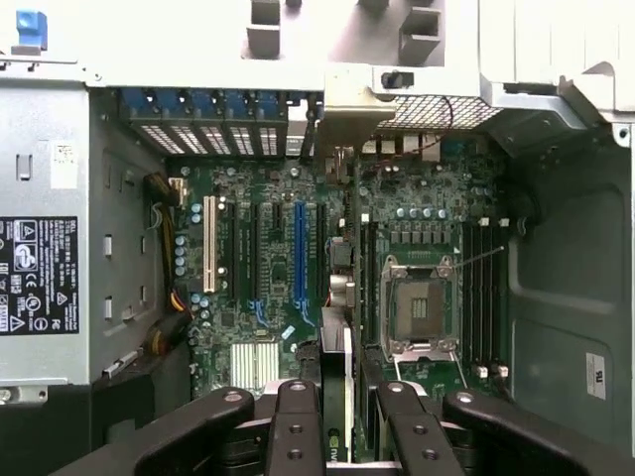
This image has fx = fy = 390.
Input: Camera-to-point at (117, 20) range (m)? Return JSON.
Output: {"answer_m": 0.370}
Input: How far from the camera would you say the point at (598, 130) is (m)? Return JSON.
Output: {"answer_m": 0.249}
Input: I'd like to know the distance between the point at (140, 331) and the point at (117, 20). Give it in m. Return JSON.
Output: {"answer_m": 0.297}
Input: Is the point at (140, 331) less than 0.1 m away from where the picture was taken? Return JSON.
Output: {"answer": false}
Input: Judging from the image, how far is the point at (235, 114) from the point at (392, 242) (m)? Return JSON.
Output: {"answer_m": 0.189}
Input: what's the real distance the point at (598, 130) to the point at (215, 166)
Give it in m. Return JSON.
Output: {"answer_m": 0.297}
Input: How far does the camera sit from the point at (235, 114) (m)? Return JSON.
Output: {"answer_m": 0.255}
